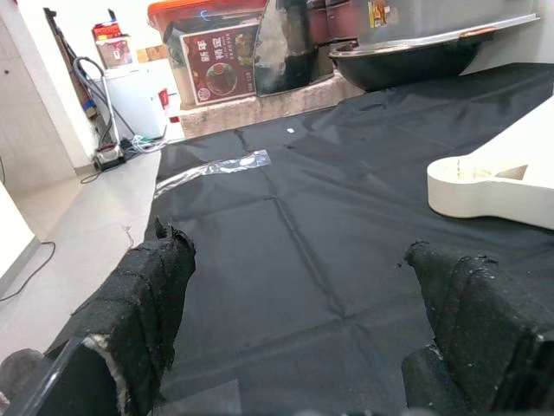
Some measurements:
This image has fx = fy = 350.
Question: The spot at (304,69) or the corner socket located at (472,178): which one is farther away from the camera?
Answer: the spot at (304,69)

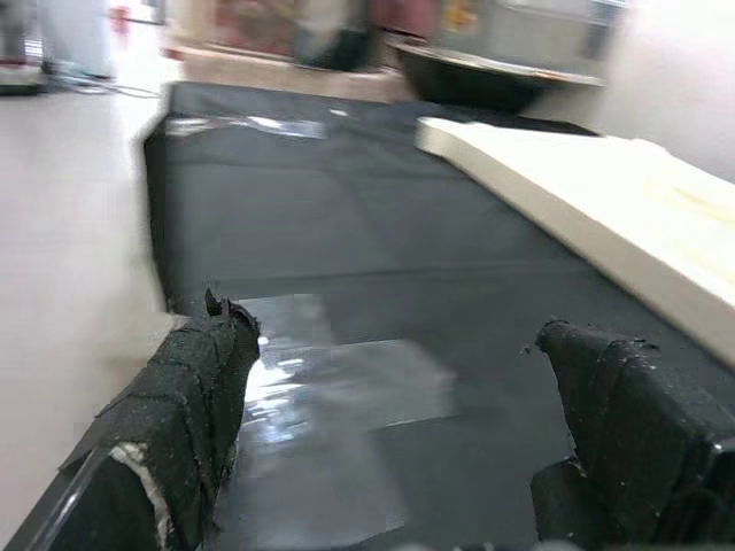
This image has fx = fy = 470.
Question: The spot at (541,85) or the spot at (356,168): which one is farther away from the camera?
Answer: the spot at (541,85)

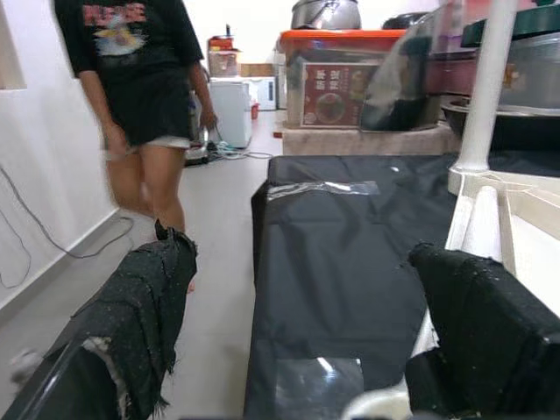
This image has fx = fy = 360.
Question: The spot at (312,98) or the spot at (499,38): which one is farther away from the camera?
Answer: the spot at (312,98)

